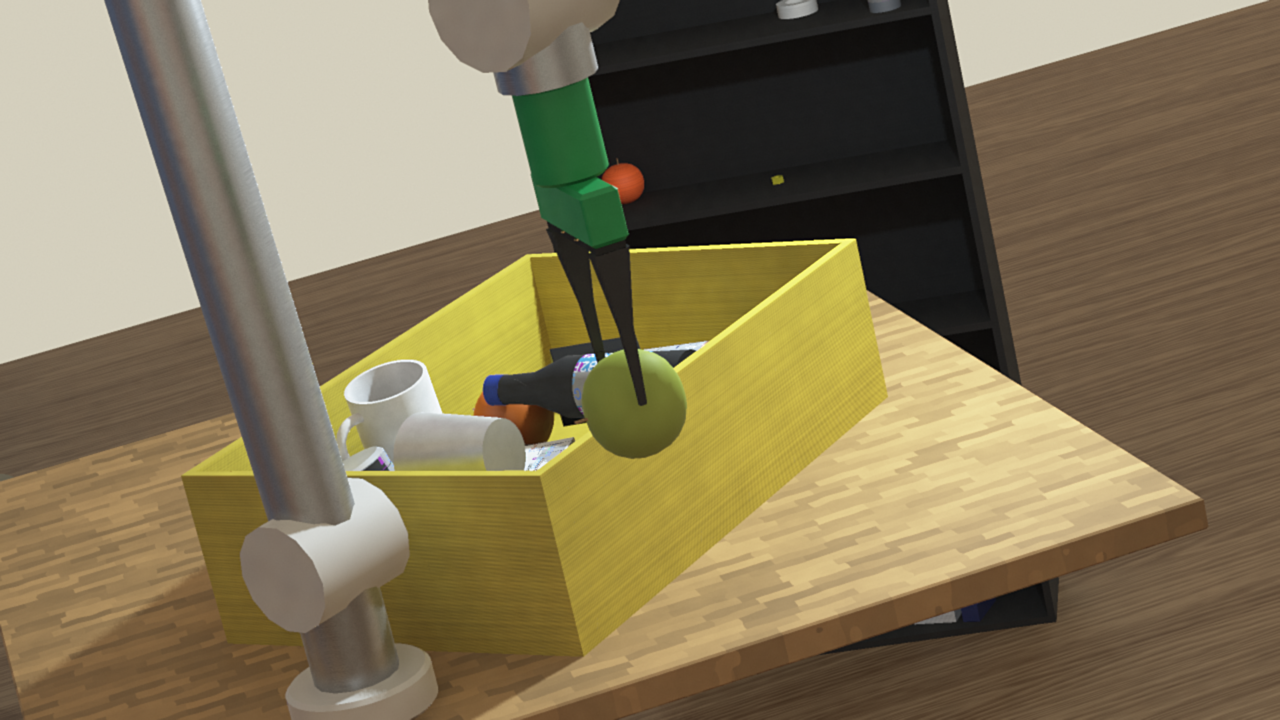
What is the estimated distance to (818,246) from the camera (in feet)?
10.267

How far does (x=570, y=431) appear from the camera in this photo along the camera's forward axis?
327.3cm

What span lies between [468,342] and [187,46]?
30.91 inches

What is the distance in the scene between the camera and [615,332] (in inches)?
129.88

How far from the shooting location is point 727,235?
475.0 cm

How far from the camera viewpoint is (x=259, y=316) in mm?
2553

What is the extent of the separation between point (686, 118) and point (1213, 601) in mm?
1067

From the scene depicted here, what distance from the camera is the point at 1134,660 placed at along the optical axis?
451.6 cm

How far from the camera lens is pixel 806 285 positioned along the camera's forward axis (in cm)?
303.1

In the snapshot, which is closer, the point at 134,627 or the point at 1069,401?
the point at 134,627

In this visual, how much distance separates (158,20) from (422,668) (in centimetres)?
59.4

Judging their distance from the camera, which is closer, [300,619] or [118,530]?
[300,619]

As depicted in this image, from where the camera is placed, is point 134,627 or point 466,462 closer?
point 466,462

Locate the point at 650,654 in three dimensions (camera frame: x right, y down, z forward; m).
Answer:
(0.009, 0.251, 2.667)

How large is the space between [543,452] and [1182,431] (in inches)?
103.15

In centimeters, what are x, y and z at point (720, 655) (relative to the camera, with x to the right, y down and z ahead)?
(6.8, 24.9, 263.8)

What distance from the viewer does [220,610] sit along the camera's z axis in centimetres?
290.1

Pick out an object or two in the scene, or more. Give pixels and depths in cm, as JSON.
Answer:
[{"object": "cup", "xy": [458, 444], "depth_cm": 278.4}]
